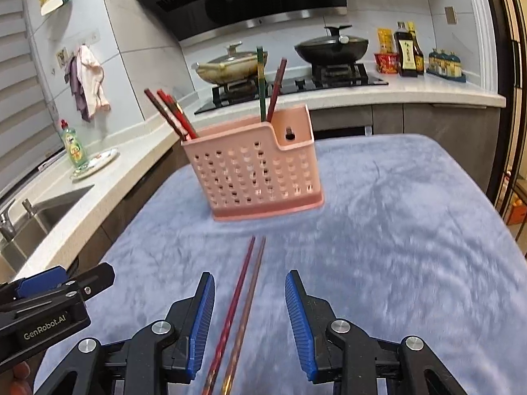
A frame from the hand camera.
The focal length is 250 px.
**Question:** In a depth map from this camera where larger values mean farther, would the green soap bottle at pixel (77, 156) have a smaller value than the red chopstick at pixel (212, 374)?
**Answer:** No

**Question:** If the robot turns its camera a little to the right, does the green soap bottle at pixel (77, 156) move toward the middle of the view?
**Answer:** No

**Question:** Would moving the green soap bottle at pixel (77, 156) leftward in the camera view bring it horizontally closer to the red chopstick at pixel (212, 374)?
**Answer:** No

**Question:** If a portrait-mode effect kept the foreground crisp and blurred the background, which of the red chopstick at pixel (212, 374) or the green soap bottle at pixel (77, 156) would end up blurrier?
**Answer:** The green soap bottle

